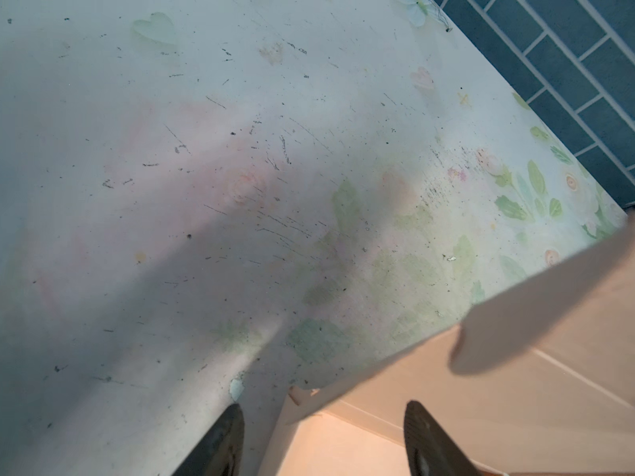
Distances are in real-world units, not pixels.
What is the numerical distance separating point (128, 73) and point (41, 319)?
186mm

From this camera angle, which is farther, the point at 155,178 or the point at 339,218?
the point at 339,218

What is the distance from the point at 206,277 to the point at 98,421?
3.80 inches

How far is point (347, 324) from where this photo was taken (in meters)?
0.215

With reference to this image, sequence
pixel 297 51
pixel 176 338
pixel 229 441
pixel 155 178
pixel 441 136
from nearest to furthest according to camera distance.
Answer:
pixel 229 441, pixel 176 338, pixel 155 178, pixel 297 51, pixel 441 136

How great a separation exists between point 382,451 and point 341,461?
34 millimetres

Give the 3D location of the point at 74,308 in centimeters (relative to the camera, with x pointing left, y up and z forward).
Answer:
(15.1, -4.1, 16.6)

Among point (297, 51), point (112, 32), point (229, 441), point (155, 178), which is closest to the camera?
point (229, 441)

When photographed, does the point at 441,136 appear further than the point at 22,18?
Yes

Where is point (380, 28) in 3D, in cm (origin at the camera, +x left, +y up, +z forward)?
(-8.2, 25.2, 36.9)

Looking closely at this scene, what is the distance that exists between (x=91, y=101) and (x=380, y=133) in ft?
0.844

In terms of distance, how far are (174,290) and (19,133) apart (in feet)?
0.472

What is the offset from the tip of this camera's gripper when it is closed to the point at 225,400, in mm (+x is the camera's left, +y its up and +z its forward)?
(62, -43, 82)

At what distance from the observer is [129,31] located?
247 mm

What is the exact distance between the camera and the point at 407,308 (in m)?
0.238

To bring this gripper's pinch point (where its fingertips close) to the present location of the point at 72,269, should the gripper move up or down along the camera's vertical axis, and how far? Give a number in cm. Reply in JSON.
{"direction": "up", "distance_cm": 3.9}

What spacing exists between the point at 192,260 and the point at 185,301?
2.8 centimetres

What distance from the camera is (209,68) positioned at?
26.0 cm

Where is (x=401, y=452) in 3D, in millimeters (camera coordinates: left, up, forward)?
(-65, -155, 193)

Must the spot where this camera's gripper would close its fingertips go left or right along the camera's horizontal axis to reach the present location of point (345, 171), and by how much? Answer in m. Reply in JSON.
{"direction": "right", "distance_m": 0.026}

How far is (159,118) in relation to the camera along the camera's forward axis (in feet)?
0.747

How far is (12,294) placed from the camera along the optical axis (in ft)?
0.523

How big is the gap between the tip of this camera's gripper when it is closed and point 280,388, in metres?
0.107

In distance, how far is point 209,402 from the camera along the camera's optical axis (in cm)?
16.9

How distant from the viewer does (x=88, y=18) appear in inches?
9.41

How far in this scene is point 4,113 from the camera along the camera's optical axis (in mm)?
194

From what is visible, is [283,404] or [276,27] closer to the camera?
[283,404]
